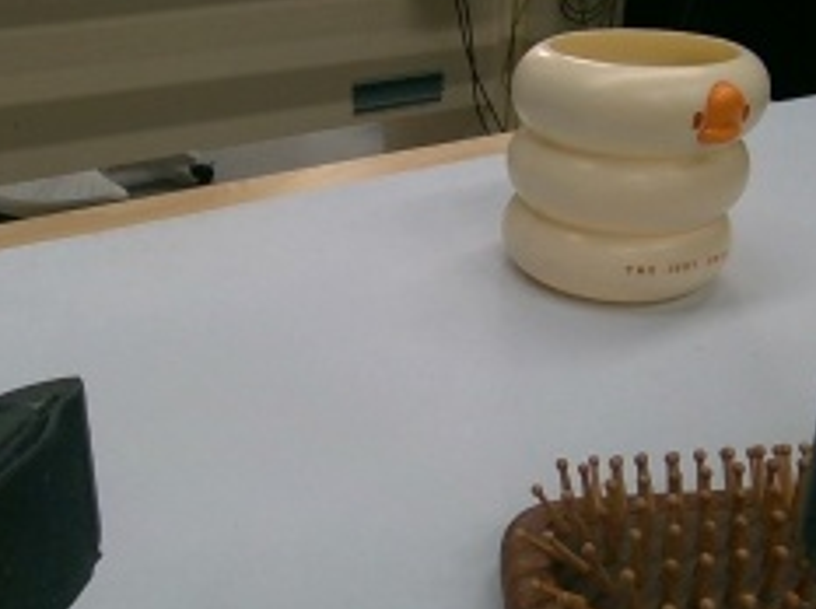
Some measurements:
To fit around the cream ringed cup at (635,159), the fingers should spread 9.6 centimeters.
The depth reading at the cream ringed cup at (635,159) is 29.6 centimeters.
